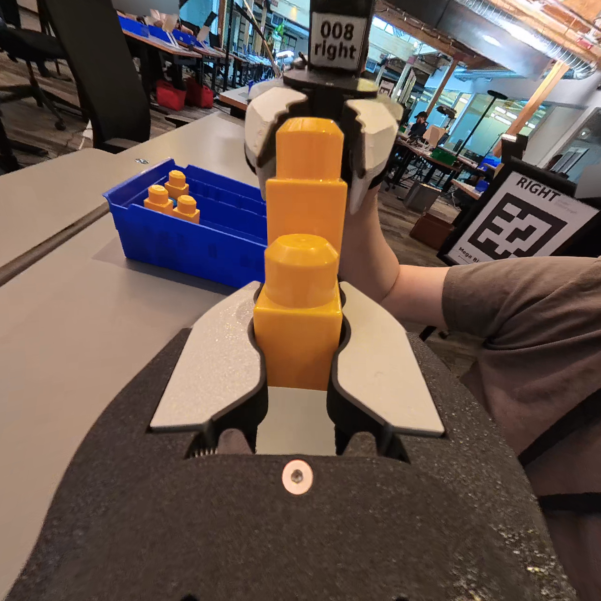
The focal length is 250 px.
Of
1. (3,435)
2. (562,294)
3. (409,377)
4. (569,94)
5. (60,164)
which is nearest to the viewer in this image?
(409,377)

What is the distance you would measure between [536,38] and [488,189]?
6.22 m

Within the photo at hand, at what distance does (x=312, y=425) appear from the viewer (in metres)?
0.30

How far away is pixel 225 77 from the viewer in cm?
452.2

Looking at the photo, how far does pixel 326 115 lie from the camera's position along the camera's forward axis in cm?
18.7

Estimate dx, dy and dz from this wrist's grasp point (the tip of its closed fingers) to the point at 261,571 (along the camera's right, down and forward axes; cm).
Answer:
(-0.5, 4.9, -10.6)

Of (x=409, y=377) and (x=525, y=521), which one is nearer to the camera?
(x=525, y=521)

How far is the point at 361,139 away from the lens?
125mm

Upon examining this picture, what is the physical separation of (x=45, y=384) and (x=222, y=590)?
1.035 feet

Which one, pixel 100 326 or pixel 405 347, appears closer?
pixel 405 347

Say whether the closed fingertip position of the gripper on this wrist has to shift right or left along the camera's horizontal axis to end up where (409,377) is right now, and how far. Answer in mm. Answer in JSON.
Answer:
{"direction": "right", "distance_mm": 34}

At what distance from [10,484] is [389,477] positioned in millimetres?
296

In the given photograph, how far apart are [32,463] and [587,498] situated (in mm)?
493

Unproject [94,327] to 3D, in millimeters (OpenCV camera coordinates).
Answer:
(-246, 32, 301)

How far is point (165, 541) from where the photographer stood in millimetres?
41

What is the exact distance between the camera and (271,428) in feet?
0.93

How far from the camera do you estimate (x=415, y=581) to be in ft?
0.12

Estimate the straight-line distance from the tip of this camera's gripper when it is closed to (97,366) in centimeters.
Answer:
26.3

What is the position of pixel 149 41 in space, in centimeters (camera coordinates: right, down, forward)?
(-170.1, -292.2, 284.1)

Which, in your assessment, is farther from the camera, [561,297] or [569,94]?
[569,94]

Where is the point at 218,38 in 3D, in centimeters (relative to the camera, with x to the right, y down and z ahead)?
(-159.9, -510.3, 490.8)

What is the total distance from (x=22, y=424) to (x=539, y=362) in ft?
1.79

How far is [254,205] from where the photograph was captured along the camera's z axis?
53.0 centimetres

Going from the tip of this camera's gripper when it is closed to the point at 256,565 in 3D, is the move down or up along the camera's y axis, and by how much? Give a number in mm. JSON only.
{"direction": "down", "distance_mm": 49}

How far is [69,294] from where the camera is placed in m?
0.32

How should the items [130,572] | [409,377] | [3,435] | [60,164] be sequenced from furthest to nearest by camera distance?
[60,164]
[3,435]
[409,377]
[130,572]

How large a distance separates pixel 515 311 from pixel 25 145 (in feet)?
9.27
